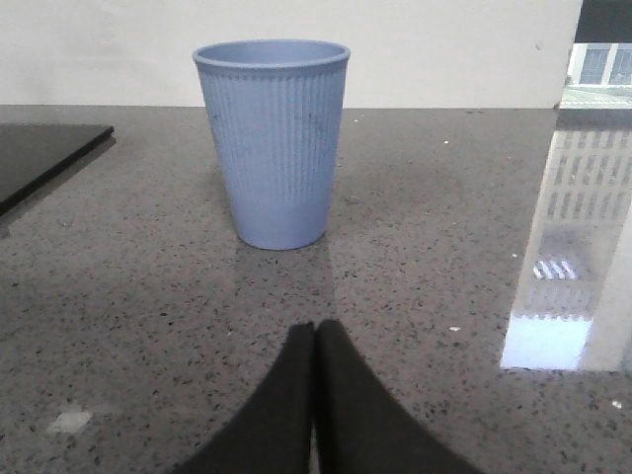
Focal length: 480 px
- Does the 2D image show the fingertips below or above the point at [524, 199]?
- below
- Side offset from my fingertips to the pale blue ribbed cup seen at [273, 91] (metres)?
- 0.020 m to the left
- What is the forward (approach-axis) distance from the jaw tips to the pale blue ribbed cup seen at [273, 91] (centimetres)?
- 13.6 cm
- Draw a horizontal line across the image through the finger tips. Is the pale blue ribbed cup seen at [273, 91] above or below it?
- above
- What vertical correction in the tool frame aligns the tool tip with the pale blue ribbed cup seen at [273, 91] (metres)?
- 0.051 m up
